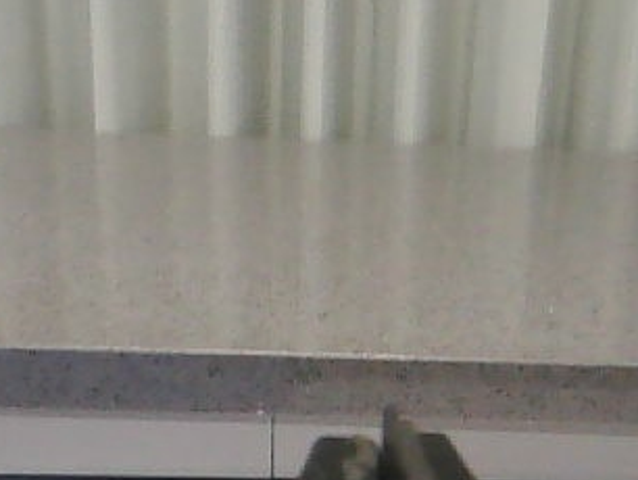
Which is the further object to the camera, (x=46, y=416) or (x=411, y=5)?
(x=411, y=5)

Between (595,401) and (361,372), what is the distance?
0.449ft

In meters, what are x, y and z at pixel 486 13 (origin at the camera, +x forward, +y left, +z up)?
(1.075, -0.177, 0.238)

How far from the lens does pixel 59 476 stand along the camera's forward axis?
61.9cm

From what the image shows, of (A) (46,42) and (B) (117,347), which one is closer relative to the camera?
(B) (117,347)

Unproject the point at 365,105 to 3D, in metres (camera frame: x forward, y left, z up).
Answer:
(1.130, -0.052, 0.148)

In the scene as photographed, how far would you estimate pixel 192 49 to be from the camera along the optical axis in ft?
3.657

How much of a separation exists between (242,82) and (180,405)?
0.591 m

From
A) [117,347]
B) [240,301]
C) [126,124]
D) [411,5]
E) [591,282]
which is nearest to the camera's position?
[117,347]

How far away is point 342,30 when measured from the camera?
1.097 m

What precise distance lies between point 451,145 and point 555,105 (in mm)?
121

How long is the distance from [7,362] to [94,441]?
6.9cm

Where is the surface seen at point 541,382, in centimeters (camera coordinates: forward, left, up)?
(58.0, -12.8, -8.2)

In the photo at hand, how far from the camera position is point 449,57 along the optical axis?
1101 mm

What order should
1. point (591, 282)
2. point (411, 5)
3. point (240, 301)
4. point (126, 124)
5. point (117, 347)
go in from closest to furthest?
1. point (117, 347)
2. point (240, 301)
3. point (591, 282)
4. point (411, 5)
5. point (126, 124)

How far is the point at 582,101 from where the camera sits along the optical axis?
43.64 inches

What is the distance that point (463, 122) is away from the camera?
1.127m

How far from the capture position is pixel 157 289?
2.221 feet

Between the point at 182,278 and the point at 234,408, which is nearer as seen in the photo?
the point at 234,408

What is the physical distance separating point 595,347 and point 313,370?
0.168 metres

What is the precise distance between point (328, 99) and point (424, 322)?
1.732 feet

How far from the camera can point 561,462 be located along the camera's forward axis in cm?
60.4

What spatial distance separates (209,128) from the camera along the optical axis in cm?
113.5
